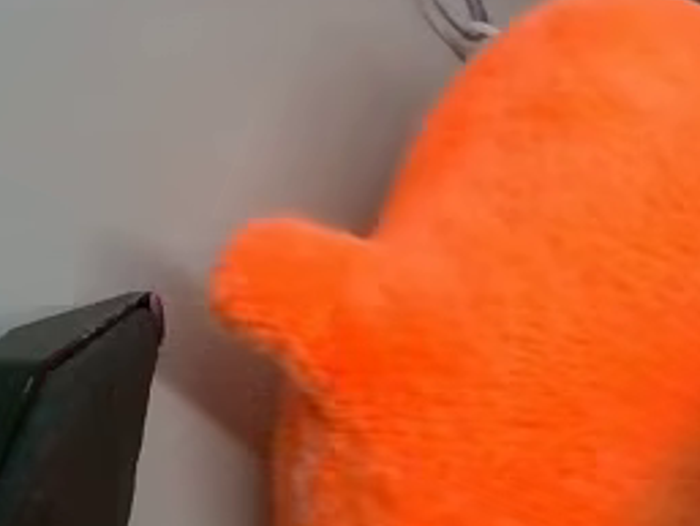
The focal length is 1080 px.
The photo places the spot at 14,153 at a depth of 103 mm.
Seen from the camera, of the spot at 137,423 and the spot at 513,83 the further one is the spot at 513,83.
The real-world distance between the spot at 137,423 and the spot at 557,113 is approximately 54 mm.
